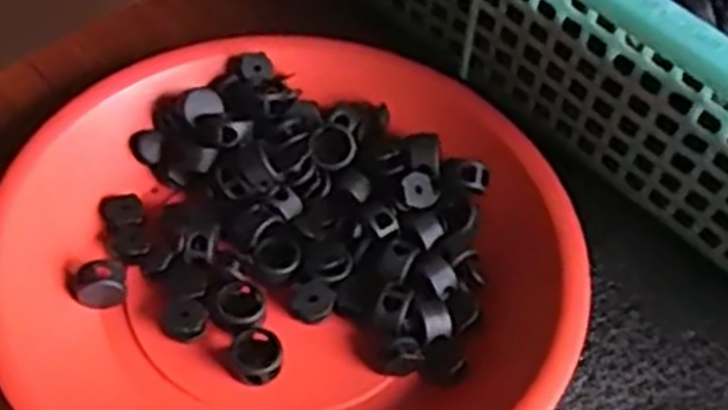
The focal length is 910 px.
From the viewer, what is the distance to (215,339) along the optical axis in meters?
0.303

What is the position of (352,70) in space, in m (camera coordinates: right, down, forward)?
(-0.005, -0.053, 0.364)

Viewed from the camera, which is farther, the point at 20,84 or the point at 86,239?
the point at 20,84

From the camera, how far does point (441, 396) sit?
0.291 meters

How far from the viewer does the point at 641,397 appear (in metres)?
0.317

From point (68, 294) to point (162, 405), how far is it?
0.052 m

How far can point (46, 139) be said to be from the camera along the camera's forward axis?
0.323 meters

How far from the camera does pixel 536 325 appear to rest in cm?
29.3

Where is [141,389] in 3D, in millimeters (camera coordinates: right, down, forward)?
(-73, 60, 290)

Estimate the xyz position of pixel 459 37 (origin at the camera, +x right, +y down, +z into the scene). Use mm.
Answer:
(36, -65, 369)

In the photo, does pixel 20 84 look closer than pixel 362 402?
No

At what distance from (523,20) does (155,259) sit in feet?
0.509

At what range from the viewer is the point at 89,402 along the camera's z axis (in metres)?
0.274

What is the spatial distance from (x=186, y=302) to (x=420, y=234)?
8.5 centimetres

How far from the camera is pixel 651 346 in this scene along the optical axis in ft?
1.079

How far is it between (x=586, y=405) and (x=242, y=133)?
0.150 m

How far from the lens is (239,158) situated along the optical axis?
0.321 m

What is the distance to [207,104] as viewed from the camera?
33.8cm

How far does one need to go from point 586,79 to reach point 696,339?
99 millimetres

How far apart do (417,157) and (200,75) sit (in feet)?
0.304
